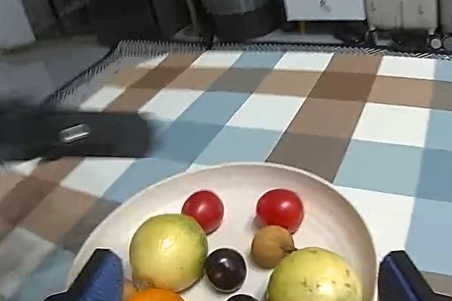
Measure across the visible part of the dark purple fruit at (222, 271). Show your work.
Actual size ≈ 2.5 cm
Edges: (208, 279), (244, 261)
Apparent size = sqrt((244 - 208)^2 + (279 - 261)^2) = 40 px
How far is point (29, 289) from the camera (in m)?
0.27
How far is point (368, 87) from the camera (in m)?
0.43
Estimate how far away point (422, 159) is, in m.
0.32
